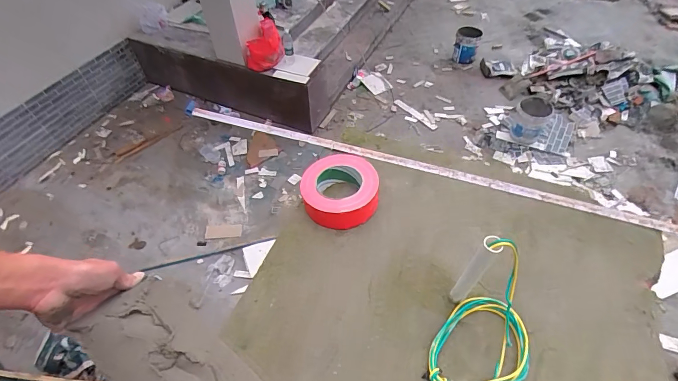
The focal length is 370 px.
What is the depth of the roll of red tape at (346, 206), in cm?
63.8
